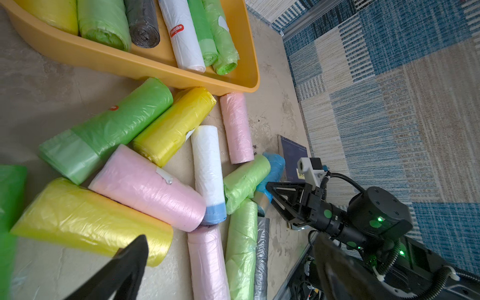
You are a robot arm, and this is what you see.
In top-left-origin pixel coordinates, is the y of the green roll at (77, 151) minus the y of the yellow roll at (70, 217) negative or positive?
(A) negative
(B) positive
(A)
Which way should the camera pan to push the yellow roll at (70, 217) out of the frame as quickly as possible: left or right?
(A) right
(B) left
(A)
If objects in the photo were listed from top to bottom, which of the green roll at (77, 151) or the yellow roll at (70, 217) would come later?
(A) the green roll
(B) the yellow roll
(B)
